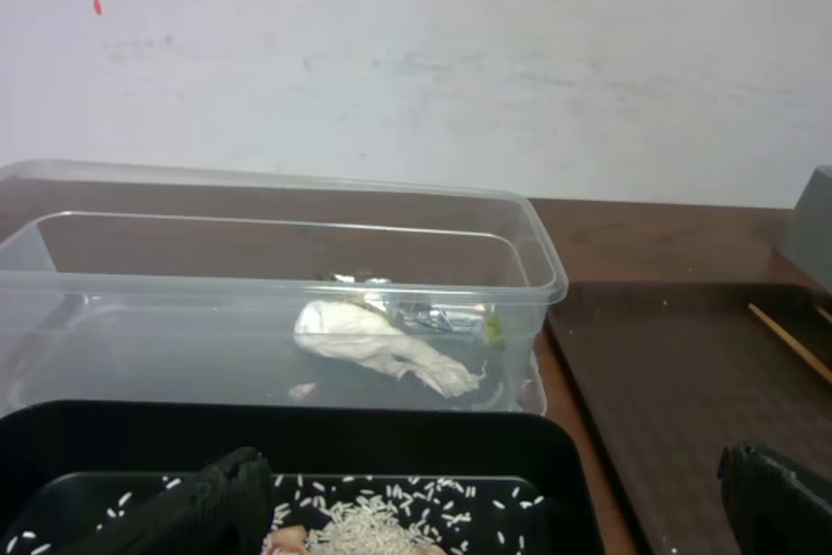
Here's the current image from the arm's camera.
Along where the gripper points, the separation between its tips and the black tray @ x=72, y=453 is 12 centimeters.
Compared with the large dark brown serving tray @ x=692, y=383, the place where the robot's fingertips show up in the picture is lower.
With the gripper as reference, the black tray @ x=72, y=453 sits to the left.
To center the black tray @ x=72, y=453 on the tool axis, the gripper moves 20 centimeters left and 11 centimeters down.
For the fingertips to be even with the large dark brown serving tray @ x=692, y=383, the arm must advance 24 centimeters.
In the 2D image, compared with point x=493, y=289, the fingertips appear lower.
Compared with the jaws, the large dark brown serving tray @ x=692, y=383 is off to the right.
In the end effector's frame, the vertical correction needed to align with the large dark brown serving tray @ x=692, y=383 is 16 centimeters down.
